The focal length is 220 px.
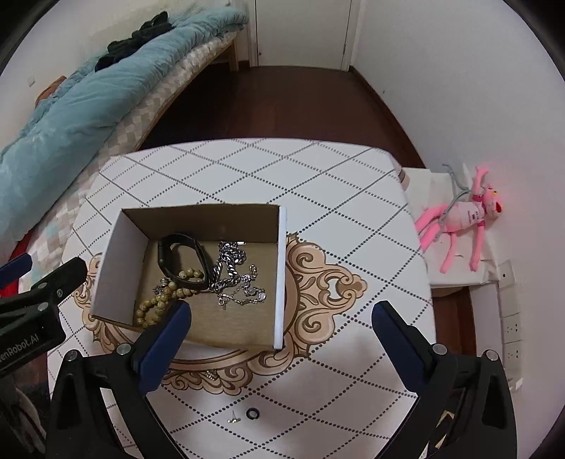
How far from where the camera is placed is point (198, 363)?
184 millimetres

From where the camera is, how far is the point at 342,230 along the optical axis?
0.26 m

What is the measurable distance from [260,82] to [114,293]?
1703mm

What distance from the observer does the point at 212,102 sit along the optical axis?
1180mm

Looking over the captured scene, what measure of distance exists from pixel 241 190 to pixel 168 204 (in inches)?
4.13

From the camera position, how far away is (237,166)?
0.30 meters

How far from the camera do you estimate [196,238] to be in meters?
0.24

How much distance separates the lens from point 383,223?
0.858ft

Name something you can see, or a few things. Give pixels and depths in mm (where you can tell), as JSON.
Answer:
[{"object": "pink plush toy", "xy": [459, 219], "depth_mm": 501}, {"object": "white tablecloth", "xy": [318, 184], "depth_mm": 288}, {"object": "black smart band", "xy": [184, 258]}, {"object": "teal duvet", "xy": [71, 117]}, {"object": "open cardboard box", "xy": [122, 261], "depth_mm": 188}, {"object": "small black ring", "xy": [251, 414]}]

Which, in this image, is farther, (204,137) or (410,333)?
(204,137)

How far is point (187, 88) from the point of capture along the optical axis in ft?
4.34

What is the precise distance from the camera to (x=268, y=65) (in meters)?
1.52

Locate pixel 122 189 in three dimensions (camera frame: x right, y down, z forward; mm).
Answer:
(-264, -85, 287)

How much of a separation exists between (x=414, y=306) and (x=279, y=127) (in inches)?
42.32

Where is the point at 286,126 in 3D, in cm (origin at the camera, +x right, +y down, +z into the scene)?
(3.0, -60.4, 104.7)

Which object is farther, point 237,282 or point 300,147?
point 300,147

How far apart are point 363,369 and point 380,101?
156.7cm

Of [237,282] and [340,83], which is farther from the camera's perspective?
[340,83]
